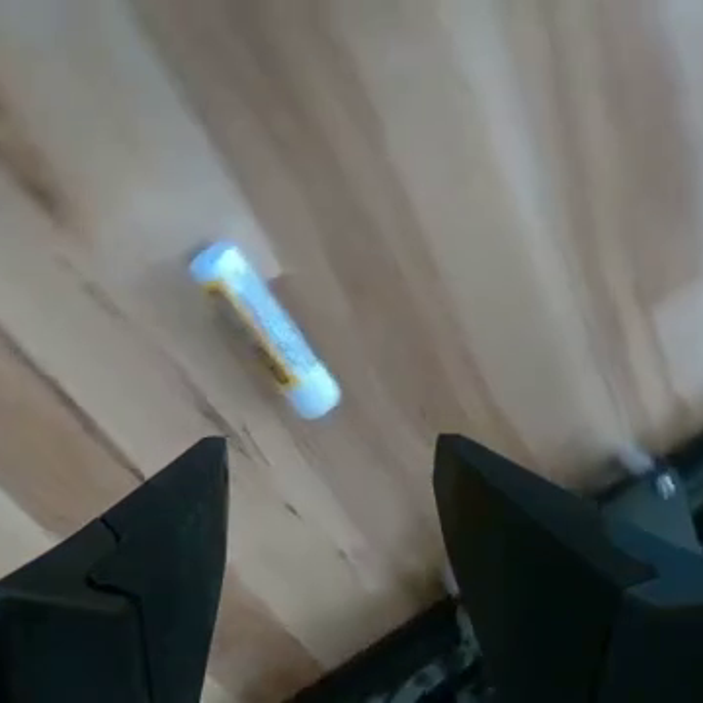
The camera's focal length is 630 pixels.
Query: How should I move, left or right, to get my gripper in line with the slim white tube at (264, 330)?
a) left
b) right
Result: a)
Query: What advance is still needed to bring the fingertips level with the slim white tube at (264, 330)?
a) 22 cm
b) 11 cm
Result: b)
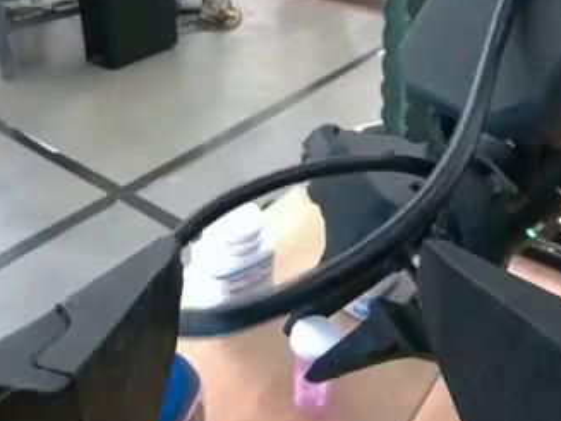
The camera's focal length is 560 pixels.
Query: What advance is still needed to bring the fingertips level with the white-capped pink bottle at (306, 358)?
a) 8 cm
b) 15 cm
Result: b)
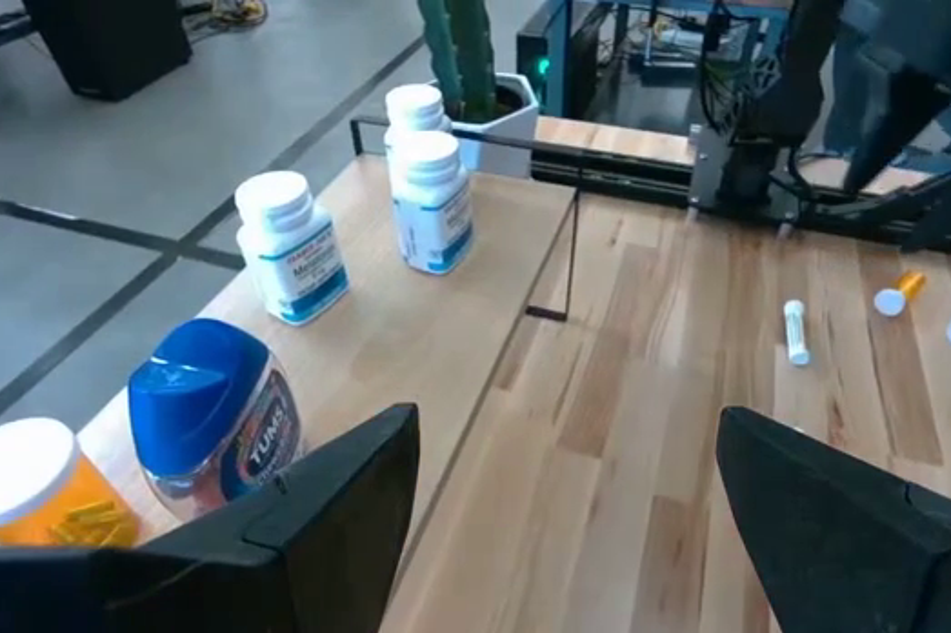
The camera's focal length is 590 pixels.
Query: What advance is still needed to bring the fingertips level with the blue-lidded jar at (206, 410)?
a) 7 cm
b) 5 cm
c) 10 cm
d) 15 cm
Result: c)
